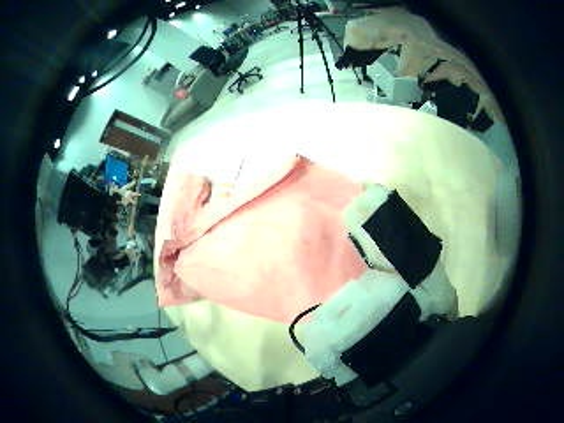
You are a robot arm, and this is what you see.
Is the point at (289,302) less than 100 mm from the camera? (Y/N)
=> N
How far would I have to move to get from the point at (351,261) to the point at (254,155) in a straight line? (Unit: millimeters)
=> Approximately 242 mm
Which sits further from the lens, the point at (351,261) or the point at (208,106)?
=> The point at (208,106)
At what distance from the camera does the point at (196,182) appear? (Unit: millimeters)
=> Approximately 312 mm
Tell me the distance between the camera and the point at (254,155). (Unit: millimeters)
=> Approximately 250 mm
